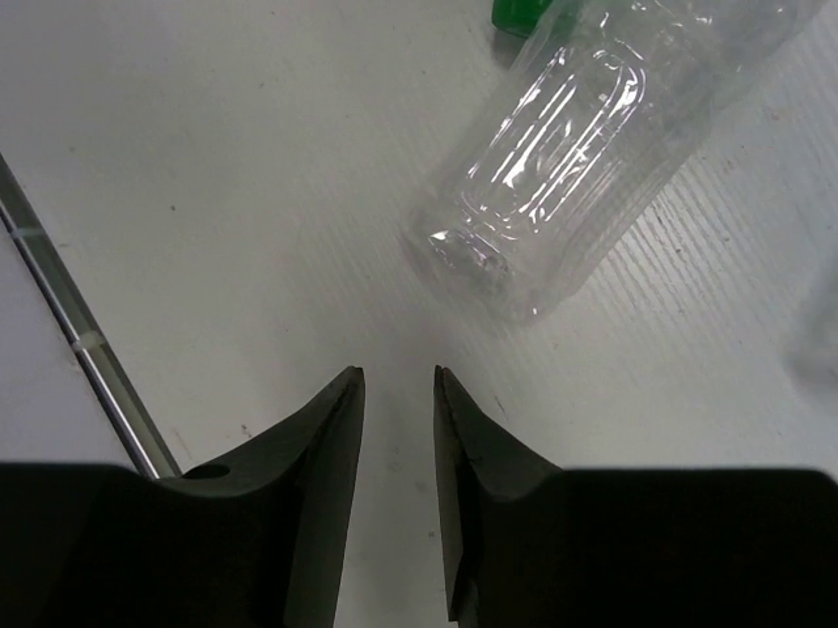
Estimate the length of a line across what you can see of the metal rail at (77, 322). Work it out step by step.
Actual span ≈ 1.7 cm
Edges: (63, 330), (92, 314)
Span in the image = √((92 - 63)² + (330 - 314)²) = 33 px
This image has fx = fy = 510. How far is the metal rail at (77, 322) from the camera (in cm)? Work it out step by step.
Depth = focal length × actual span / span in the image = 510 × 1.7 / 33 = 26.3 cm
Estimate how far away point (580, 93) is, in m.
0.195
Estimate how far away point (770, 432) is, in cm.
19.6
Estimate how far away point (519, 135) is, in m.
0.201
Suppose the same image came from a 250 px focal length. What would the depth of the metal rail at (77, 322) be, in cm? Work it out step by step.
Depth = focal length × actual span / span in the image = 250 × 1.7 / 33 = 12.9 cm
